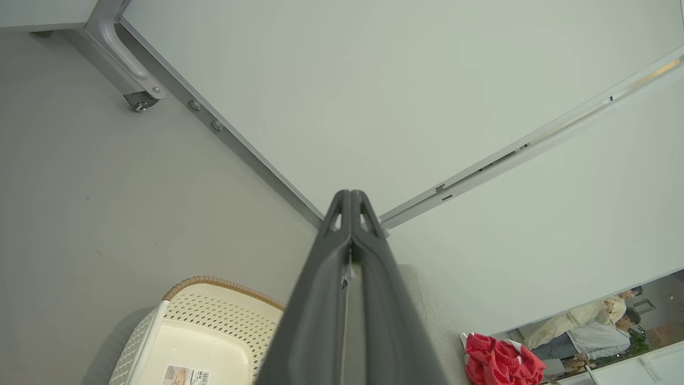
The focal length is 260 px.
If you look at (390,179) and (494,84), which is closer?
(494,84)

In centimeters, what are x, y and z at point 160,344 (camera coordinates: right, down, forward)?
(-31.3, 27.7, 43.7)

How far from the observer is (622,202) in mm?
882

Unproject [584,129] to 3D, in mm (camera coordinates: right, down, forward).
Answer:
(726, -164, 752)

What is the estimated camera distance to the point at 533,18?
613mm

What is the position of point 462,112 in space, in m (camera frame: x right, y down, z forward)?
(0.349, -0.207, 0.747)

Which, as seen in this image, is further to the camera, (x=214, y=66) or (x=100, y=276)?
(x=214, y=66)

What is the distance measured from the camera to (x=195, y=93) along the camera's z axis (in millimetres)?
748

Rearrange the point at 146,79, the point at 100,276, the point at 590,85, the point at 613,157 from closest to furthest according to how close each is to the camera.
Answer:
the point at 100,276 → the point at 146,79 → the point at 590,85 → the point at 613,157

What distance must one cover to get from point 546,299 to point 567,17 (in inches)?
46.44

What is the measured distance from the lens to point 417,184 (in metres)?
0.884

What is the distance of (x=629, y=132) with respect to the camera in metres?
0.750

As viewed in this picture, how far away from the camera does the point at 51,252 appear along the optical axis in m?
0.389

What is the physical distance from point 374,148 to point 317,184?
22.9 centimetres

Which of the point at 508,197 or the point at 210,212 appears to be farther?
the point at 508,197

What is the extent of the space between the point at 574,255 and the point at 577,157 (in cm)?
47.8

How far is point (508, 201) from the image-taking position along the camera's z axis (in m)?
0.902

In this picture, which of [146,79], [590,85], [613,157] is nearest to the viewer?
[146,79]

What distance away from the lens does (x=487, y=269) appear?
1.083 metres

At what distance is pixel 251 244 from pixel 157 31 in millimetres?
616

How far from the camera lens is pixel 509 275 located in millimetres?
1099

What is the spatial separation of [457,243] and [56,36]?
4.350 feet

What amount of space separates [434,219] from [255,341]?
27.32 inches
